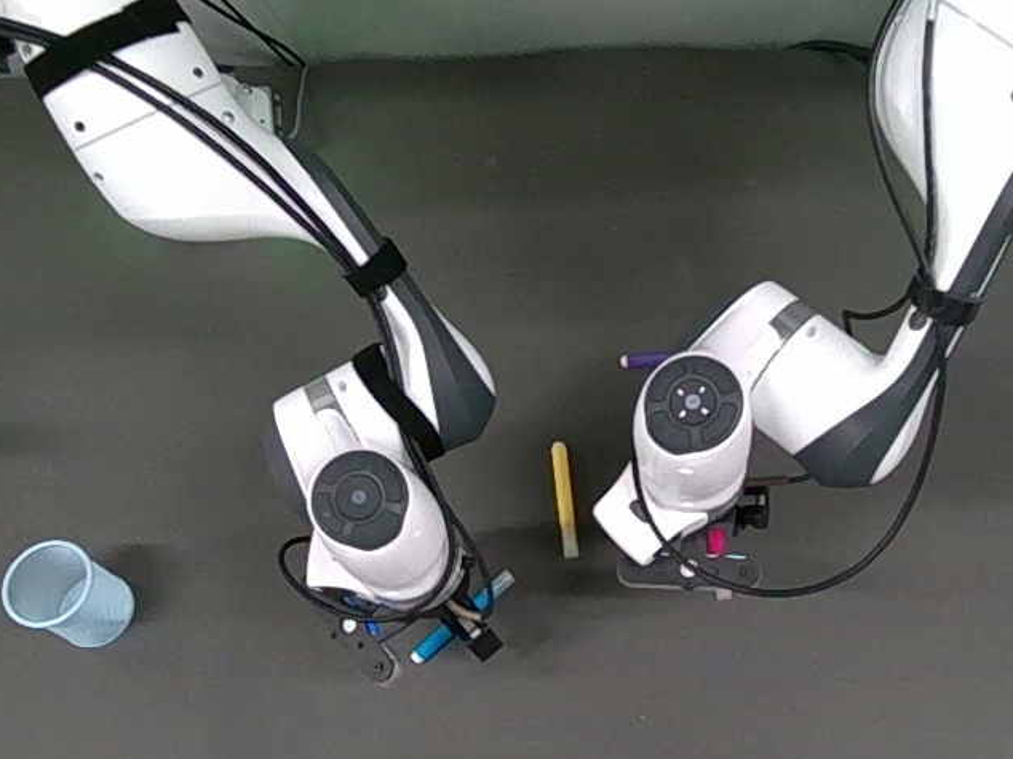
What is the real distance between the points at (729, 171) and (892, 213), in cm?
20.0
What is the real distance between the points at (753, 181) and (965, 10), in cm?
63.4
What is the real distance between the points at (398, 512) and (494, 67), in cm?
84.1
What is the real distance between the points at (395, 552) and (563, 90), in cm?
81.4
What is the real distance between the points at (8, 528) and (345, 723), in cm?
45.0
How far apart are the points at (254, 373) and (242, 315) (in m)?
0.080
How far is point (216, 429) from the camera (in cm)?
117.5
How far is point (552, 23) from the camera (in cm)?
131.3
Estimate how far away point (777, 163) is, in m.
1.258
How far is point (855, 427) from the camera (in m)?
0.728
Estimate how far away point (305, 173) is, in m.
0.707
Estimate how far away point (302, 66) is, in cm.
134.7
